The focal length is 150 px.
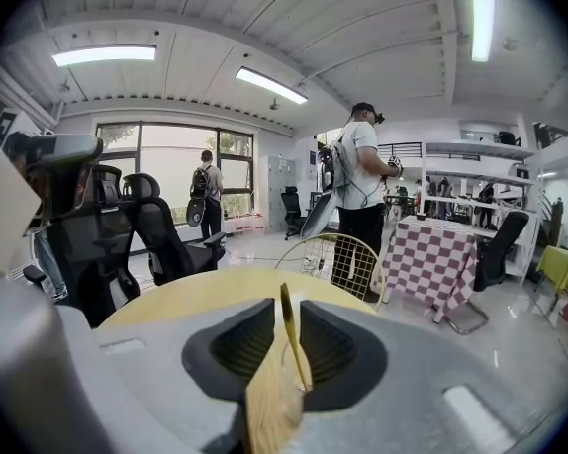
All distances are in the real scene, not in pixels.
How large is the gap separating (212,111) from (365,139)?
3.34 meters

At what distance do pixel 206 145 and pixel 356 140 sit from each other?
3.56 m

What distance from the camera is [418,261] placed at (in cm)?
95.3

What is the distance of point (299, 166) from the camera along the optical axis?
4.79 metres

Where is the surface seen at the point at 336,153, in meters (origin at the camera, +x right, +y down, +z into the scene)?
(0.400, -0.555, 1.033)

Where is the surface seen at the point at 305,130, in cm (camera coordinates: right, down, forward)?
(63.4, -289.4, 399.1)

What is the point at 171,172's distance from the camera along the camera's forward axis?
2824 millimetres

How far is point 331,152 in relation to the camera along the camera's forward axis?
1.05 metres

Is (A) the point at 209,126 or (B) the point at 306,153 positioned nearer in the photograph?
(A) the point at 209,126

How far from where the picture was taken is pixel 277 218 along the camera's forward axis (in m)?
3.84

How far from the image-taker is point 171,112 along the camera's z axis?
2.19 metres

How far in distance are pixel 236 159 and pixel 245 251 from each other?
2512mm

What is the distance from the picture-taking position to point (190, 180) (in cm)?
313.0

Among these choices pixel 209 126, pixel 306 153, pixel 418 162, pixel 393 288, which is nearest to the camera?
pixel 393 288

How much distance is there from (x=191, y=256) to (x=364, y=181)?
1524mm

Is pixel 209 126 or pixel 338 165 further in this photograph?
pixel 209 126

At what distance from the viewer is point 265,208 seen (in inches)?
144.79
